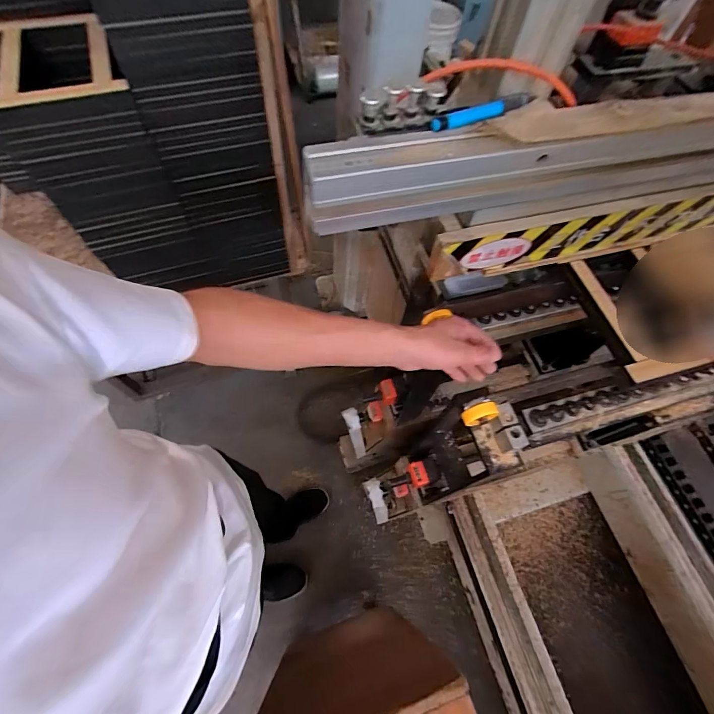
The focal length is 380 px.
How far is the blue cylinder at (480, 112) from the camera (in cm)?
37.0
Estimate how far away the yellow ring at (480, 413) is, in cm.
52.2
